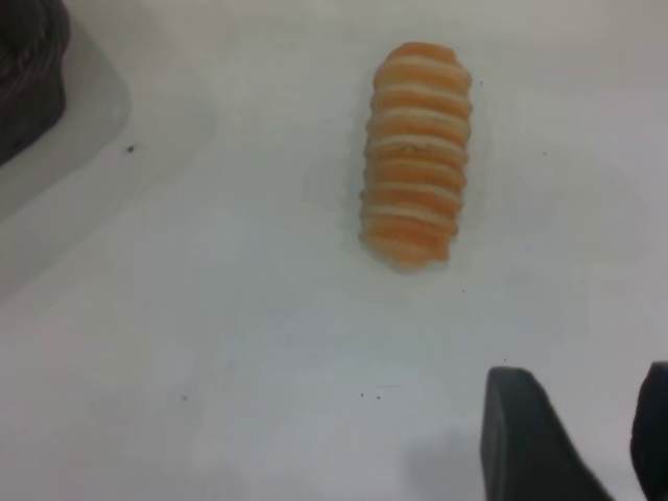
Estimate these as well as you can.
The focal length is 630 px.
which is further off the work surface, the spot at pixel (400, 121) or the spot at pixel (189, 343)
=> the spot at pixel (400, 121)
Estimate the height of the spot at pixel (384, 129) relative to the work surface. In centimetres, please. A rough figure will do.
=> 4 centimeters
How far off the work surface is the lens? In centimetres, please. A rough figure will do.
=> 38 centimeters
